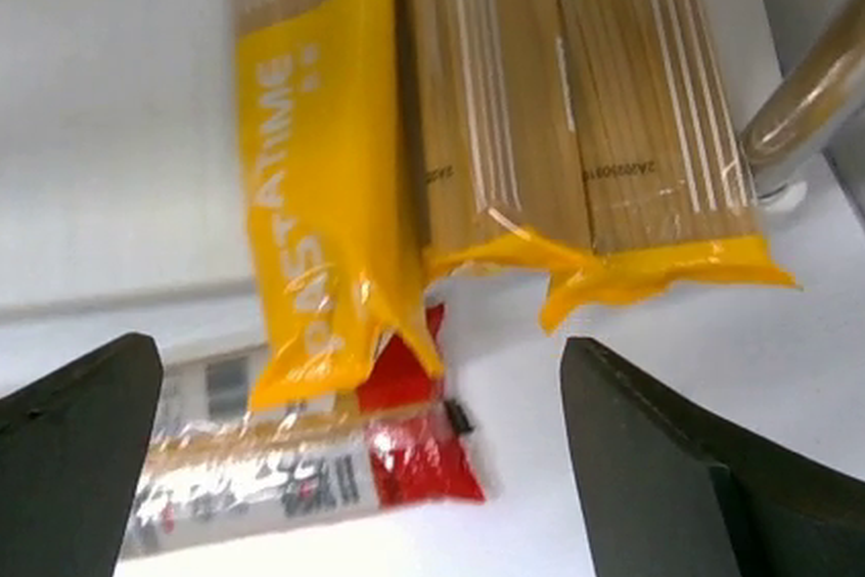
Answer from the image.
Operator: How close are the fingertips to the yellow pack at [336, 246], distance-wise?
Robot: Looks like 5.5 inches.
